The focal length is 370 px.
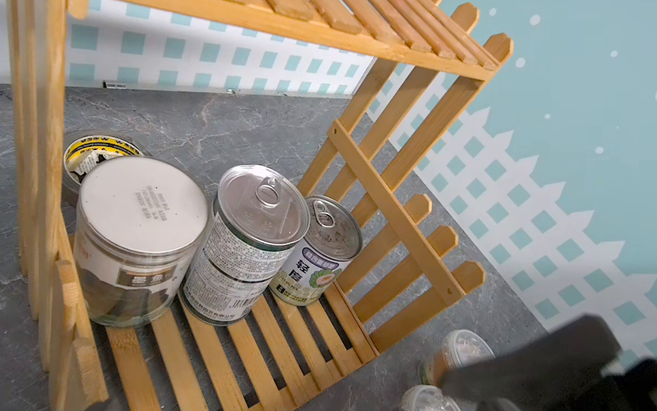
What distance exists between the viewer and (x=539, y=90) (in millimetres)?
689

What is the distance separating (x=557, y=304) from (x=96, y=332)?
74.6 centimetres

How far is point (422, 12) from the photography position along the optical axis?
272mm

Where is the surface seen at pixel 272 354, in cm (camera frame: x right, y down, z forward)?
(-5.3, 13.0, 33.5)

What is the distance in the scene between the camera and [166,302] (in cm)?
28.2

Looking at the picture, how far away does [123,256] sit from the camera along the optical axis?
0.22 m

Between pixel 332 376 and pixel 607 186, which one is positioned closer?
pixel 332 376

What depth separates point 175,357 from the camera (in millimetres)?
284

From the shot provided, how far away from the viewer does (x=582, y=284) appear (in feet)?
2.24

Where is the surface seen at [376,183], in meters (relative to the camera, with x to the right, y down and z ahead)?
(0.046, -0.020, 0.377)

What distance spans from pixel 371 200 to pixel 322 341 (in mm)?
148

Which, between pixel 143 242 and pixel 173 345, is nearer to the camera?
pixel 143 242

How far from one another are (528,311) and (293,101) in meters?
0.54

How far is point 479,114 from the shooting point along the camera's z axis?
760 millimetres

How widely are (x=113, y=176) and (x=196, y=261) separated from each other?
89 millimetres

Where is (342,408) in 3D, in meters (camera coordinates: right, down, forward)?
(0.012, 0.188, 0.361)

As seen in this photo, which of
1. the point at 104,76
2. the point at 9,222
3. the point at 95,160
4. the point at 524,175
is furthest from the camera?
the point at 524,175

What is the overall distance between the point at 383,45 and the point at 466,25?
0.15 meters

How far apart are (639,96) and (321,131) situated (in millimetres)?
485

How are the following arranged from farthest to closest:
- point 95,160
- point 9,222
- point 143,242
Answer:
point 95,160 > point 9,222 > point 143,242

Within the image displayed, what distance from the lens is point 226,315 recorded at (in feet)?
1.01

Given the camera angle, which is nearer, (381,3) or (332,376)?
(381,3)

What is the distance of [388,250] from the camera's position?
38.2 centimetres
